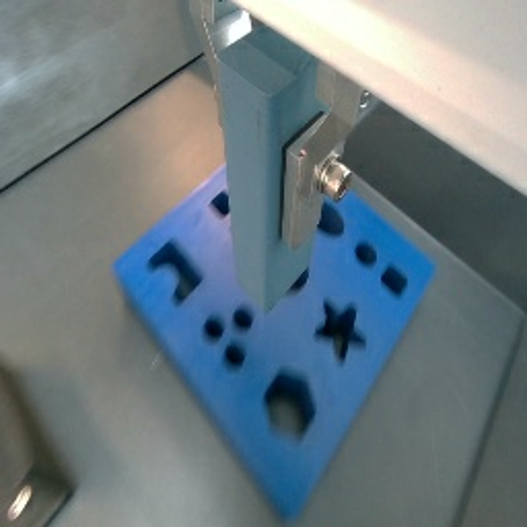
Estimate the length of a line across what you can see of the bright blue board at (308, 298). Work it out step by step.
Real span ≈ 22.7 cm
Edges: (199, 393), (389, 229)
Span in the image = √((389 - 199)² + (393 - 229)²) = 251 px
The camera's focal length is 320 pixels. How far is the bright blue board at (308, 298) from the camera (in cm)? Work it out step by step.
Distance from the camera = focal length × real span / span in the image = 320 × 22.7 / 251 = 28.9 cm
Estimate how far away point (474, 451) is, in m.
0.296
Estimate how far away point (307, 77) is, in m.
0.111
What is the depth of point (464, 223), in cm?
36.7
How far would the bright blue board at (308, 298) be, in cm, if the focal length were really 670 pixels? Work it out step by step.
Distance from the camera = focal length × real span / span in the image = 670 × 22.7 / 251 = 60.6 cm
